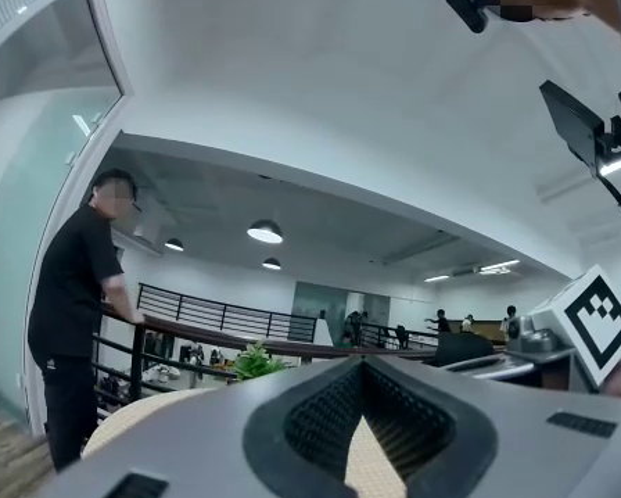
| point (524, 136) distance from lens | 1.75 m. |
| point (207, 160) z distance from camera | 1.54 m. |
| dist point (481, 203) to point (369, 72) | 2.06 m. |
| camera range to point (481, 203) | 1.82 m. |
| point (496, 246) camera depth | 1.79 m. |
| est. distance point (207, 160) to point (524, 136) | 3.81 m. |
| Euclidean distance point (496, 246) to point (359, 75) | 2.58 m. |
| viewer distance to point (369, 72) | 2.02 m. |
